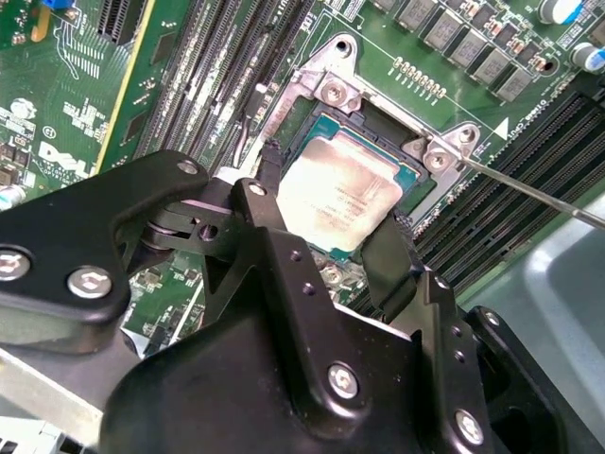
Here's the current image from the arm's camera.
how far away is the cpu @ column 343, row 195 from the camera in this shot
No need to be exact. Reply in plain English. The depth is 15 cm.
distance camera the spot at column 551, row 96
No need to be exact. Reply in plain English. It's roughly 13 cm from the lens.
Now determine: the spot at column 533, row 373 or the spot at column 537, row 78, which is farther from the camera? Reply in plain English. The spot at column 537, row 78 is the more distant one.
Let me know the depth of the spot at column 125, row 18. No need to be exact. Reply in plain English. It's about 12 cm away.
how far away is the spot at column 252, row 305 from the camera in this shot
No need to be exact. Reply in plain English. Somewhere near 8 cm.
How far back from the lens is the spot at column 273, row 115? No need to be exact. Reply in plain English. I'd say 14 cm.
